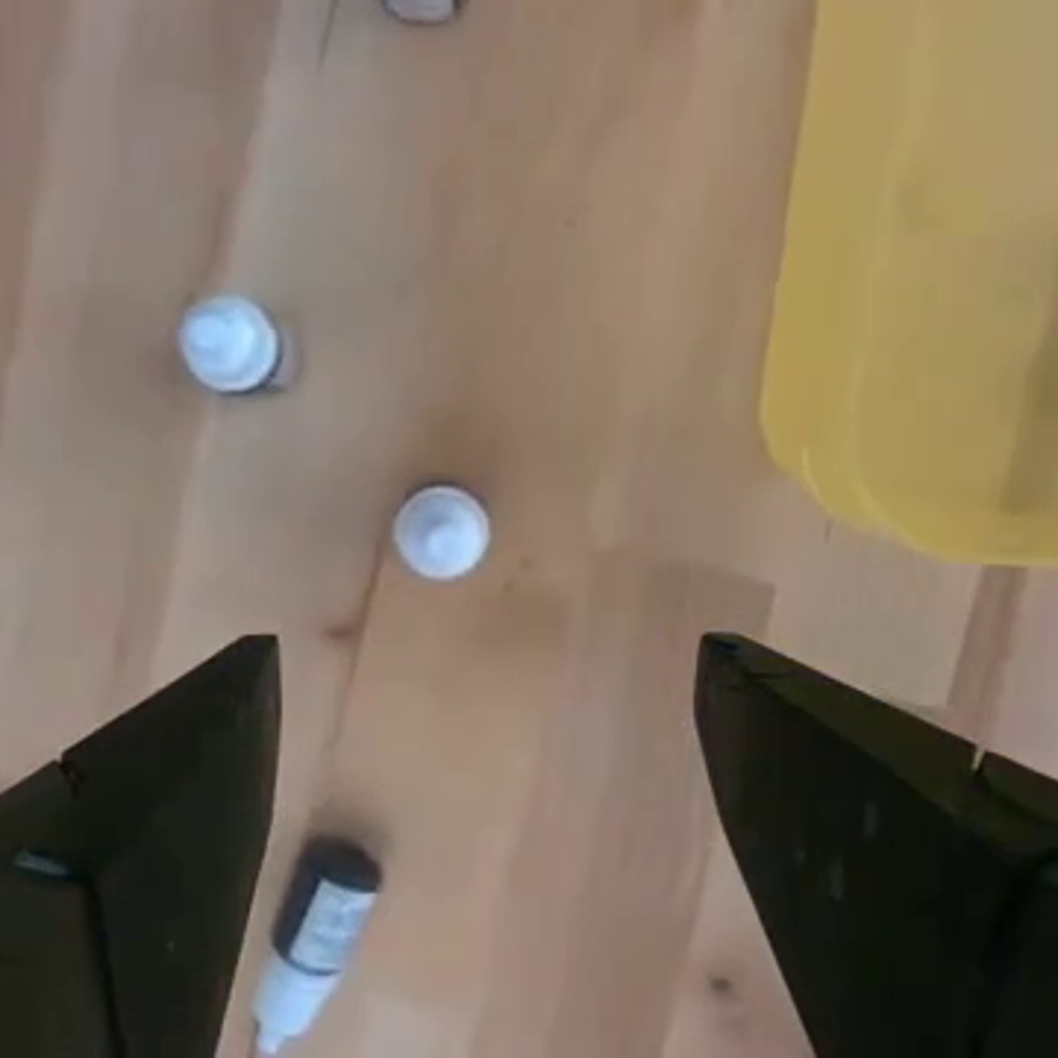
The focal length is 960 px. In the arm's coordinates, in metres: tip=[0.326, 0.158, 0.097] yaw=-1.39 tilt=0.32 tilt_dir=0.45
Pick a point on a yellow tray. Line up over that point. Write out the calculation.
Yellow tray: at (1053, 216)
Where the gripper would land: (504, 584)
Gap right in the picture ≈ 0.118 m
Gap up in the picture ≈ 0.081 m
Picture right, in the arm's axes = (cos(yaw), sin(yaw)) = (cos(-1.39), sin(-1.39)) = (0.180, -0.984)
Picture up, in the arm's axes = (-sin(yaw), cos(yaw)) = (0.984, 0.180)
Move = gap right × picture right + gap up × picture up = 0.118 × (0.180, -0.984) + 0.081 × (0.984, 0.180) = (0.101, -0.102) m
Target = tip + move = (0.326, 0.158) + (0.101, -0.102) = (0.427, 0.056) m
Length of the move = √(0.101² + (-0.102)²) = 0.144 m
Lined up before moving (within 0.02 m)? 0.144 ≥ 0.02, so no
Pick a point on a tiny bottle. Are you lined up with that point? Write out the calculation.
Tiny bottle: at (342, 877)
Where the gripper would land: (504, 584)
Gap right in the picture ≈ -0.035 m
Gap up in the picture ≈ -0.063 m
Picture right, in the arm's axes = (cos(yaw), sin(yaw)) = (cos(-1.39), sin(-1.39)) = (0.180, -0.984)
Picture up, in the arm's axes = (-sin(yaw), cos(yaw)) = (0.984, 0.180)
Move = gap right × picture right + gap up × picture up = -0.035 × (0.180, -0.984) + (-0.063) × (0.984, 0.180) = (-0.068, 0.023) m
Target = tip + move = (0.326, 0.158) + (-0.068, 0.023) = (0.258, 0.181) m
Length of the move = √((-0.068)² + 0.023²) = 0.072 m
Lined up (within 0.02 m)? 0.072 ≥ 0.02, so no
